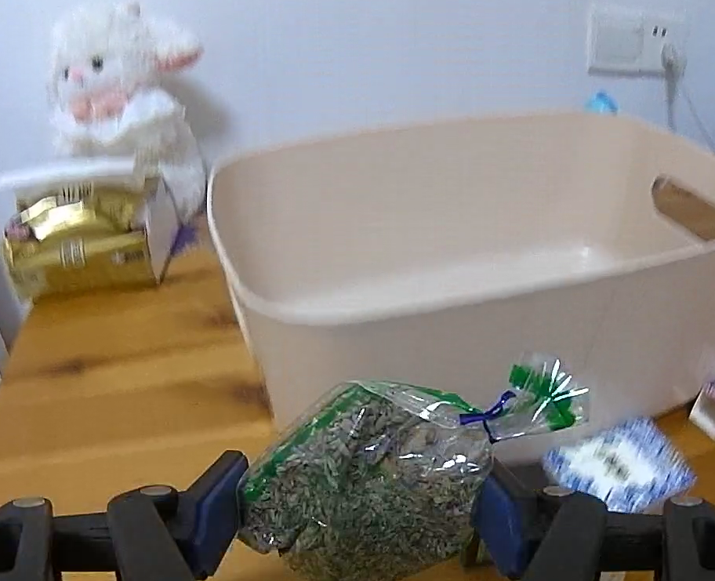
Question: Measure how much further back the surface at [468, 62] is relative to the surface at [173, 568]. Tell me briefly.
Answer: Approximately 57.9 cm.

Question: Measure how much further back the surface at [399, 99] is relative to the surface at [294, 397]. Tell me briefly.
Answer: Approximately 44.9 cm.

Question: Measure how much further back the surface at [670, 61] is relative to the surface at [203, 277]. Tell me briefly.
Answer: Approximately 23.8 cm.

